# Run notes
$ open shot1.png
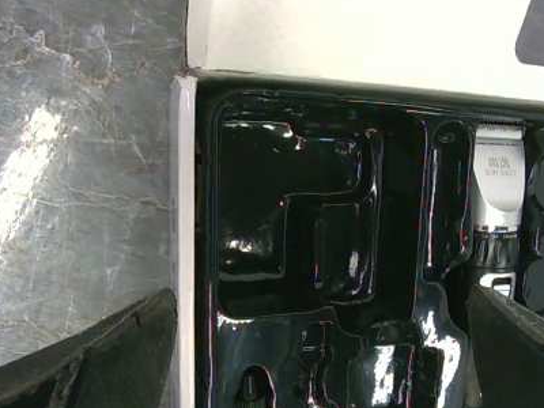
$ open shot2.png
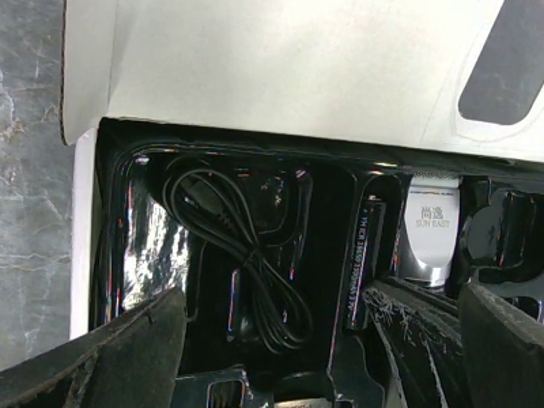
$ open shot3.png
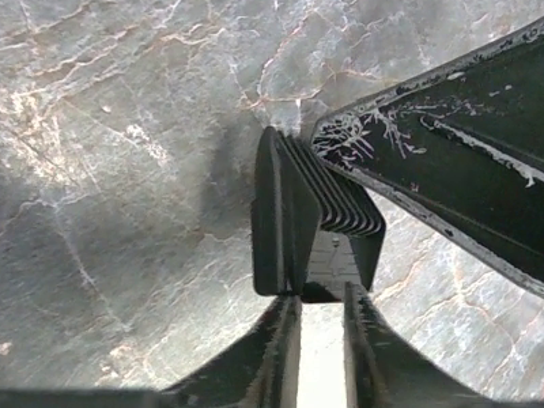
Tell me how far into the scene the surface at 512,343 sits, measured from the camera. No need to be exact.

The surface at 512,343 has a depth from the camera of 0.29 metres.

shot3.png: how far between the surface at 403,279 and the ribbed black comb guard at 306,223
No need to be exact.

The surface at 403,279 and the ribbed black comb guard at 306,223 sit about 0.09 metres from each other.

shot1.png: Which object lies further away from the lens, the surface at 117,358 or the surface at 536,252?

When the surface at 117,358 and the surface at 536,252 are compared by camera distance, the farther is the surface at 536,252.

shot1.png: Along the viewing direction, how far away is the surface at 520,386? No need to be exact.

In camera coordinates, the surface at 520,386 has a depth of 0.10 metres.

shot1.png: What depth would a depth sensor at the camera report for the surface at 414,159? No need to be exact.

The distance from the camera to the surface at 414,159 comes out to 0.27 metres.

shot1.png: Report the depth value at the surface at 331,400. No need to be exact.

The camera sees the surface at 331,400 at a depth of 0.25 metres.

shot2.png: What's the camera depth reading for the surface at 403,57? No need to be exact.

From where the picture was taken, the surface at 403,57 is about 0.21 metres away.

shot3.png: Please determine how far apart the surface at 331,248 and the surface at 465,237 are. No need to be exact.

The segment joining the surface at 331,248 and the surface at 465,237 has a length of 0.04 metres.

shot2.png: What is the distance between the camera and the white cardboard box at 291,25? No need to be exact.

The camera sees the white cardboard box at 291,25 at a depth of 0.19 metres.

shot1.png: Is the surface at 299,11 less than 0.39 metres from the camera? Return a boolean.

True

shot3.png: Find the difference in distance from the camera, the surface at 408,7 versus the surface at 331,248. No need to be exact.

Along the viewing axis, the surface at 408,7 lies beyond the surface at 331,248 by 0.04 metres.

